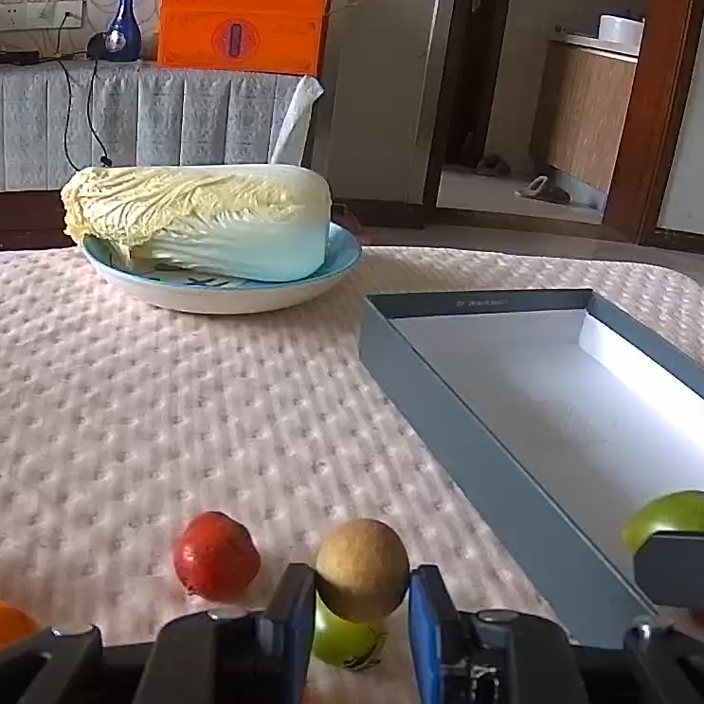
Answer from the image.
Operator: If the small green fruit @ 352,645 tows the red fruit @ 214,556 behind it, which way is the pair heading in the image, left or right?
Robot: Right
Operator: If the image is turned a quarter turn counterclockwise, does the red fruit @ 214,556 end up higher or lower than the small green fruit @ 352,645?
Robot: Lower
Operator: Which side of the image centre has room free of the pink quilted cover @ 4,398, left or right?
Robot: Right
